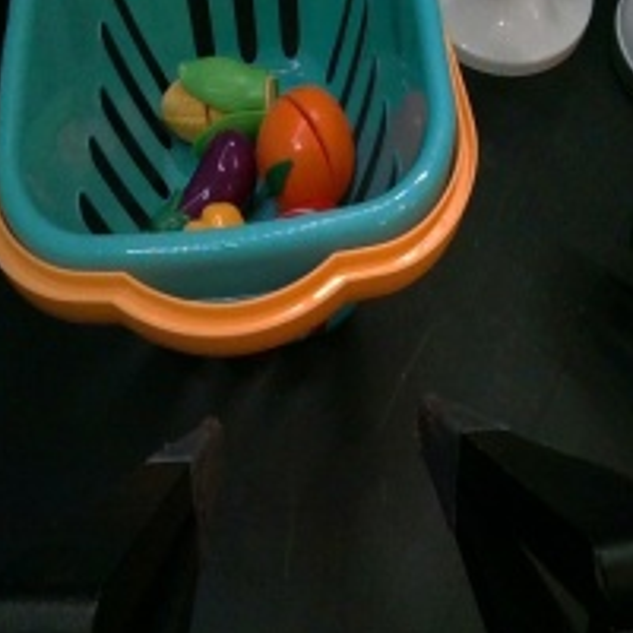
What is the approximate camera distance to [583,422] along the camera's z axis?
0.29 meters

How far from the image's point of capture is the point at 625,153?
0.35 metres

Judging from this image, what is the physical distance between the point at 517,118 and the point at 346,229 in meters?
0.26

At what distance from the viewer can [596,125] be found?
0.36m

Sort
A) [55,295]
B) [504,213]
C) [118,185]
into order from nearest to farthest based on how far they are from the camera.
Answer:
[55,295] < [118,185] < [504,213]

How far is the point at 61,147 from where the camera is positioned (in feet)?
0.70

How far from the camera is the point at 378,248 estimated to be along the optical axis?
169mm

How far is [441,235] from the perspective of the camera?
0.17 m

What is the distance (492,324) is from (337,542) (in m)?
0.14

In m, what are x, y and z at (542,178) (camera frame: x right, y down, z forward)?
(0.157, -0.072, 0.349)

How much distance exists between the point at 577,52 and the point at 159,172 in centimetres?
32.0

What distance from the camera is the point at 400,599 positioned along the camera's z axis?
259 millimetres

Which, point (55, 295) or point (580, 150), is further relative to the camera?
point (580, 150)

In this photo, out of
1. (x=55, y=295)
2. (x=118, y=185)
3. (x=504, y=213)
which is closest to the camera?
(x=55, y=295)

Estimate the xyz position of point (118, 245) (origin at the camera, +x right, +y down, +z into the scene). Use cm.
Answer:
(-6.5, -1.7, 16.2)

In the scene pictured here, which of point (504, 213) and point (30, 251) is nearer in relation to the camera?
point (30, 251)

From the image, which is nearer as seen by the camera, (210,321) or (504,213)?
(210,321)

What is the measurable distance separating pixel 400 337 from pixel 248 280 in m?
0.16

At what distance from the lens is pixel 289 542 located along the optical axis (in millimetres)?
272

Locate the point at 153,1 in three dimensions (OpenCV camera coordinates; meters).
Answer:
(-0.104, -0.150, 0.321)

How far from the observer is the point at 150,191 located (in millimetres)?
309

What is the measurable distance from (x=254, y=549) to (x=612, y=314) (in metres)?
0.24

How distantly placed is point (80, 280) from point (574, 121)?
0.35 m
